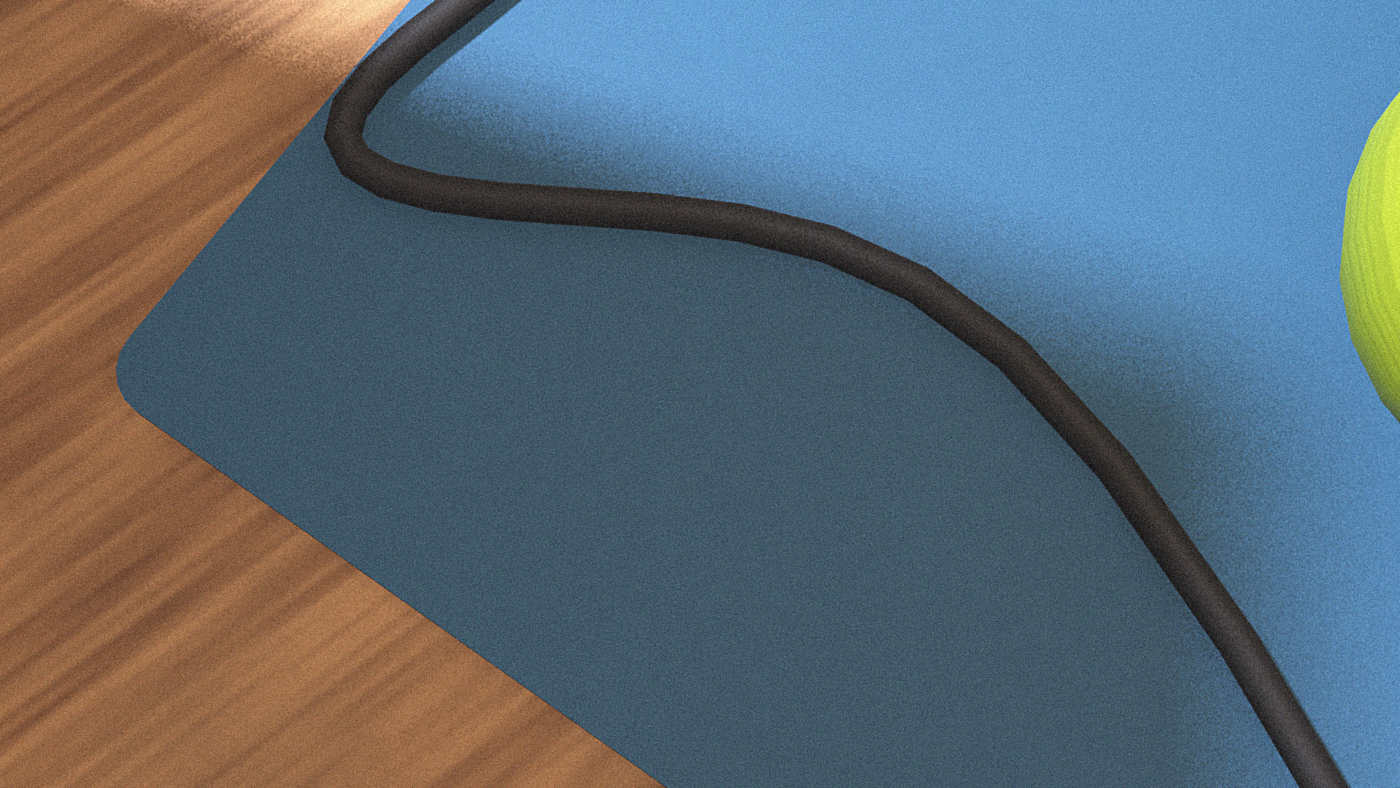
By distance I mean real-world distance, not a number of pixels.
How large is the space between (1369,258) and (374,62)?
0.515 feet

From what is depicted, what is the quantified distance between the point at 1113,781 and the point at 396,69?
15.9cm

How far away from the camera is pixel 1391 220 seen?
0.281 metres

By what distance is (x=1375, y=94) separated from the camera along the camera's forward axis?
340 mm

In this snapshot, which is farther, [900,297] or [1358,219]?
[900,297]

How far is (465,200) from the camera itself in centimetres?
32.6

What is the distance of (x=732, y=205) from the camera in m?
0.327

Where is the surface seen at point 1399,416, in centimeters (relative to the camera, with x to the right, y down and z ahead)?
(10.0, 0.3, 29.6)

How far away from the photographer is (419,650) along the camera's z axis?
0.311 metres

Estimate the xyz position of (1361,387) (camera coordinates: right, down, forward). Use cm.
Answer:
(10.4, -0.1, 32.4)

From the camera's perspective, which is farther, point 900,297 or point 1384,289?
point 900,297

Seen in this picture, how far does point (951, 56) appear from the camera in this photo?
1.119 feet

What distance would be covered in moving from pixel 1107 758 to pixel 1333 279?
0.086m

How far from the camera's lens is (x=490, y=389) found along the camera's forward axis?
0.323m

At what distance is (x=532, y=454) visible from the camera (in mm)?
319

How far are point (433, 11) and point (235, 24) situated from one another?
0.035 m

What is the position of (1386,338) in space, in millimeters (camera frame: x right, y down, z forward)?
(95, -8, 286)

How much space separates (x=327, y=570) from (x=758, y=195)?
0.091m

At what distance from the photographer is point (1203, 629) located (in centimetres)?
31.2

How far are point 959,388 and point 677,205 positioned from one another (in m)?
0.053
